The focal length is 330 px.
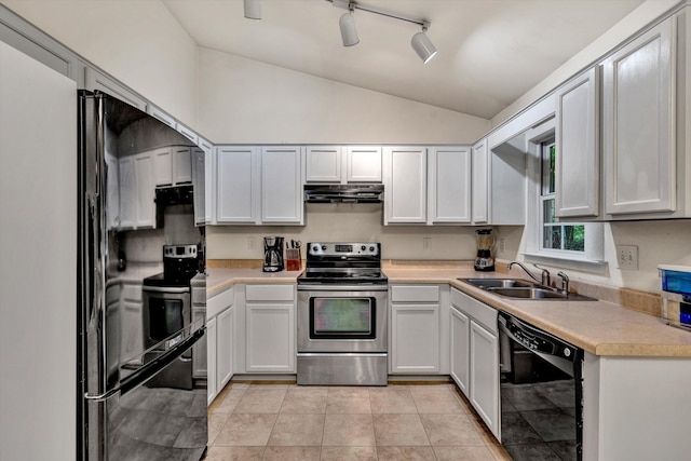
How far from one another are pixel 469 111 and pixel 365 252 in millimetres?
1760

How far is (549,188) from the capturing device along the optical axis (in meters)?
2.65

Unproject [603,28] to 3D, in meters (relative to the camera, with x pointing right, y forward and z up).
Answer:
(1.43, 1.83, 1.12)

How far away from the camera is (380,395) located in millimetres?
2631

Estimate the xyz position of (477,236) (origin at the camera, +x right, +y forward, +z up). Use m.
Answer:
(1.39, 3.45, -0.07)

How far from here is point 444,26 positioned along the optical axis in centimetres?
209

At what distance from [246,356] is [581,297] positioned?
8.21 ft

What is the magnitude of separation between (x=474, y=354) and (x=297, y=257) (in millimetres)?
1810

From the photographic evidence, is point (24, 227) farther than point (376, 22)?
No

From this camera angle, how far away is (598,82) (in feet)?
4.96

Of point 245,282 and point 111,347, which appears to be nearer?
point 111,347

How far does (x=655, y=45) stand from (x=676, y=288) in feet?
3.21

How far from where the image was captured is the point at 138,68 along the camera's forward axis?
91.9 inches

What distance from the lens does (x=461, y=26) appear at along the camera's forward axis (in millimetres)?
2059

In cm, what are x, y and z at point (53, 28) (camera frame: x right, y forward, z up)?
(-142, 160, 98)

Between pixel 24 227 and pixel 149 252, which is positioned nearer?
pixel 24 227

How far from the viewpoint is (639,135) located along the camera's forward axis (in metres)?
1.32

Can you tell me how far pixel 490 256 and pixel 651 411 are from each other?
2204 mm

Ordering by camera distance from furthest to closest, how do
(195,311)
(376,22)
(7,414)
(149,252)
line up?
(376,22) → (195,311) → (149,252) → (7,414)

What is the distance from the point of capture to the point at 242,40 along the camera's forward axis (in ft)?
9.94

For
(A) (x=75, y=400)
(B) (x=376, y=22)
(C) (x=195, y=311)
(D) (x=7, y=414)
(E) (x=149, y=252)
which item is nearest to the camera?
(D) (x=7, y=414)

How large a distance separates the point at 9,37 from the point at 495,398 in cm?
296

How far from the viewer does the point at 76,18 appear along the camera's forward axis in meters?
1.74
